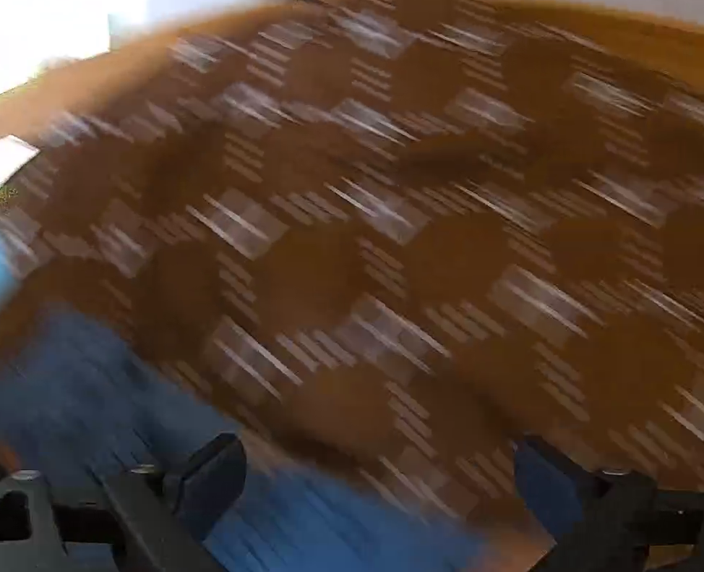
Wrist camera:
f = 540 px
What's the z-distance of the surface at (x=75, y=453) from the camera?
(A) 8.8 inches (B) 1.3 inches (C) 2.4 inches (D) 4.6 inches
(A) 8.8 inches
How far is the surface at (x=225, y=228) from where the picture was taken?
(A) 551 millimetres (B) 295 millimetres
(B) 295 millimetres
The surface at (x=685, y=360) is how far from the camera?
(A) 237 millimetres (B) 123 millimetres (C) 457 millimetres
(A) 237 millimetres
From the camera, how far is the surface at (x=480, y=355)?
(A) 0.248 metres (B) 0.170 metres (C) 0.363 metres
(A) 0.248 metres
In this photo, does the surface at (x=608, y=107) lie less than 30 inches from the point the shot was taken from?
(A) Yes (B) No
(A) Yes
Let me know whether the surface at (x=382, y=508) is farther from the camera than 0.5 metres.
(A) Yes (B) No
(B) No
